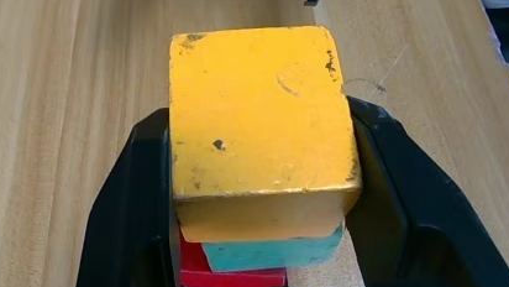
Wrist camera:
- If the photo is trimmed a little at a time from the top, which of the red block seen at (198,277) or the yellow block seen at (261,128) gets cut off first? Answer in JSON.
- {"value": "the yellow block"}
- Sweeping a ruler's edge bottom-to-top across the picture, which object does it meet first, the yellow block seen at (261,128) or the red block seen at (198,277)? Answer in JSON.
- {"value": "the red block"}
